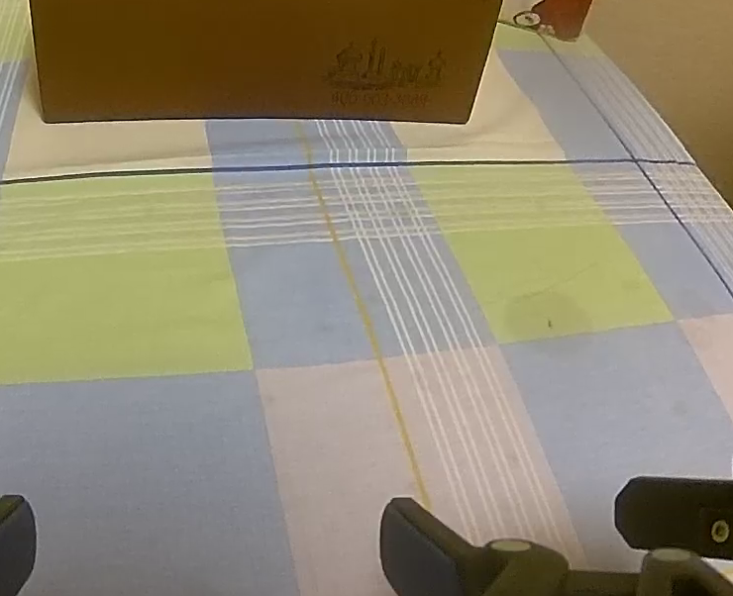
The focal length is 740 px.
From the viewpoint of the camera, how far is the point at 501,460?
0.382 m

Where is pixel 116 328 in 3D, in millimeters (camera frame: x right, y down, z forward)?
(-138, 16, 393)

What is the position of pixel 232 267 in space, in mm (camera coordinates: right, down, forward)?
(-81, -19, 443)

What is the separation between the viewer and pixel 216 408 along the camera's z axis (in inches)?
14.59

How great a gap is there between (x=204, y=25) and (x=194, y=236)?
153 millimetres

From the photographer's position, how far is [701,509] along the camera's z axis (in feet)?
0.836

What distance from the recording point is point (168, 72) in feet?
1.650

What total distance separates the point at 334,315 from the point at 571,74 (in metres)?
0.427

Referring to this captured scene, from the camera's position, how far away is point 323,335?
0.420 m

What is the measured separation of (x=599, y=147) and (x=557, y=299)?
0.214 meters

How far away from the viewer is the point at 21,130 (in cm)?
49.9

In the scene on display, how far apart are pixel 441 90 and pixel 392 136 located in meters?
0.055

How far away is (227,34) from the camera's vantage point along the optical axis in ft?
1.608

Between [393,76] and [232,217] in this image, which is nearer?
[232,217]

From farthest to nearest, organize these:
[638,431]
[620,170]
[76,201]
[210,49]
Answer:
[620,170]
[210,49]
[76,201]
[638,431]

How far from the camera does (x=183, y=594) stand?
0.977 ft

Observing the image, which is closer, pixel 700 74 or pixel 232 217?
pixel 232 217
